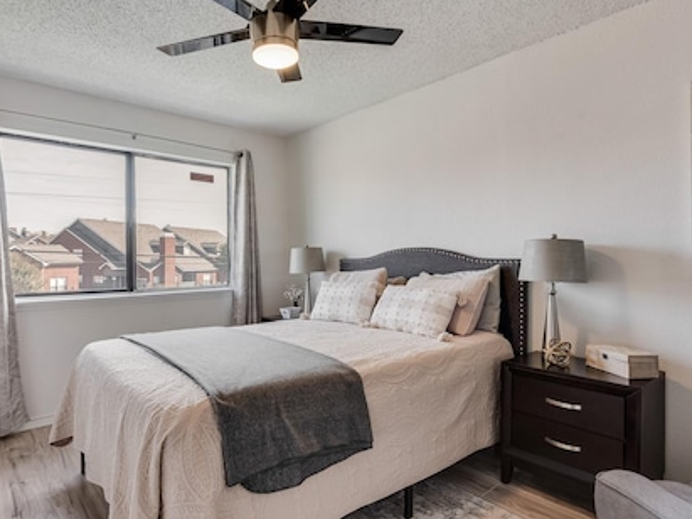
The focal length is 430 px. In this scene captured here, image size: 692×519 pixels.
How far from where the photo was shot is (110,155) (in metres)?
3.66

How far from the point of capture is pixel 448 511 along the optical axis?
83.0 inches

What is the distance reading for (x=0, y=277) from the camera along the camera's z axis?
9.49ft

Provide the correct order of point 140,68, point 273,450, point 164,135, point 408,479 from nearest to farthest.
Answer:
1. point 273,450
2. point 408,479
3. point 140,68
4. point 164,135

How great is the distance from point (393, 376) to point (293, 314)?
216 cm

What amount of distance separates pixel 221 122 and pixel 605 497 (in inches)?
158

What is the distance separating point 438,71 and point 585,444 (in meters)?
2.49

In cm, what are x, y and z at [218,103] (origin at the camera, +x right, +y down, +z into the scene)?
(-110, -133, 362)

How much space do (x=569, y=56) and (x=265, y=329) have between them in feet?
8.35

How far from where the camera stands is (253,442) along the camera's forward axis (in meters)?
1.47

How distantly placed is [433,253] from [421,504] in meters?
1.70

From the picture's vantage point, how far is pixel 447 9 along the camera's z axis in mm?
2309

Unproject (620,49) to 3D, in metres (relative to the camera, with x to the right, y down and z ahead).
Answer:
(1.50, -1.15, 2.39)

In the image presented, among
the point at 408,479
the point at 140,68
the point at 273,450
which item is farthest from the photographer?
the point at 140,68

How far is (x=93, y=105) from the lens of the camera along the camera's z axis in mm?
3412

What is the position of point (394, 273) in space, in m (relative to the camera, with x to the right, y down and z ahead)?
(0.40, 0.12, 3.51)

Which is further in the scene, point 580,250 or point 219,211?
point 219,211

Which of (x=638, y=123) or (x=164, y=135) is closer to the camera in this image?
(x=638, y=123)

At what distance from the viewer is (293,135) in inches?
184

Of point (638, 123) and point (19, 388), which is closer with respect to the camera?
point (638, 123)

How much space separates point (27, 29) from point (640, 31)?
341 cm

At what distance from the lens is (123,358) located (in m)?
2.02

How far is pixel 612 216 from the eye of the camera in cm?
243
